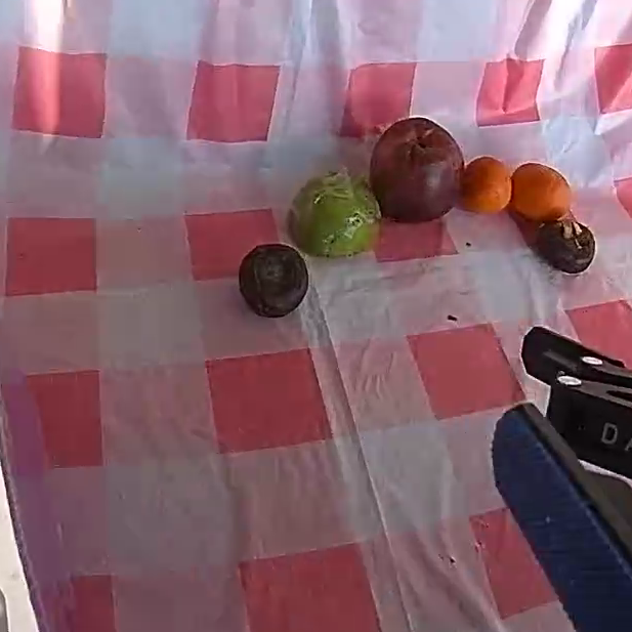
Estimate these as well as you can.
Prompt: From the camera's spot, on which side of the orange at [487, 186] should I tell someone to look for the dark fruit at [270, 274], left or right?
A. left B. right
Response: A.

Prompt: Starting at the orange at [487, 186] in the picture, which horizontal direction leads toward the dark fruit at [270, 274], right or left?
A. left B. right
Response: A.

